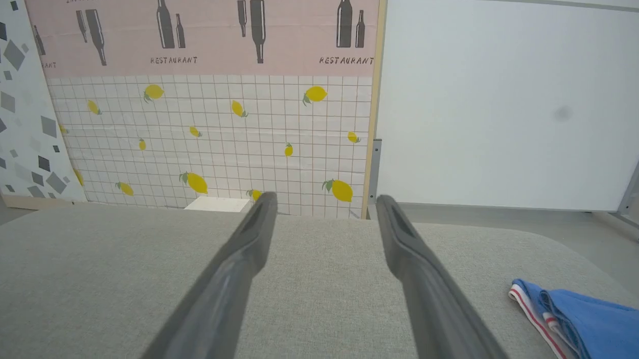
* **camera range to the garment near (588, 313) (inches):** 9.1
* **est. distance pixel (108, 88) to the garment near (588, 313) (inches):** 49.0
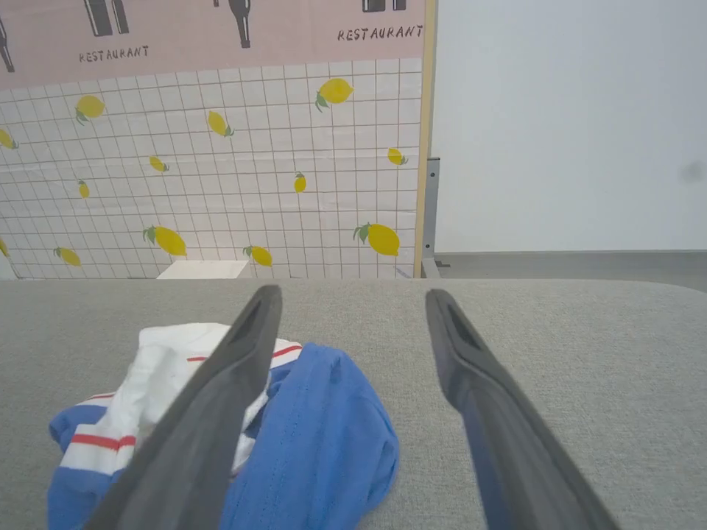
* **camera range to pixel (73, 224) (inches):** 35.7
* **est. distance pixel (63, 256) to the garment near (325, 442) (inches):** 43.5
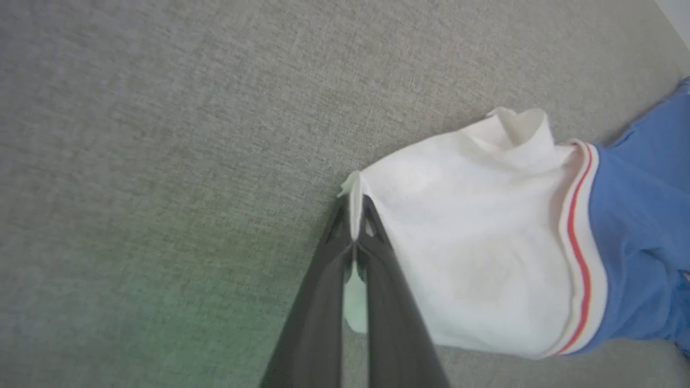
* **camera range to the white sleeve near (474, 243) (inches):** 4.7
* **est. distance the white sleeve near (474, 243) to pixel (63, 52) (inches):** 6.3
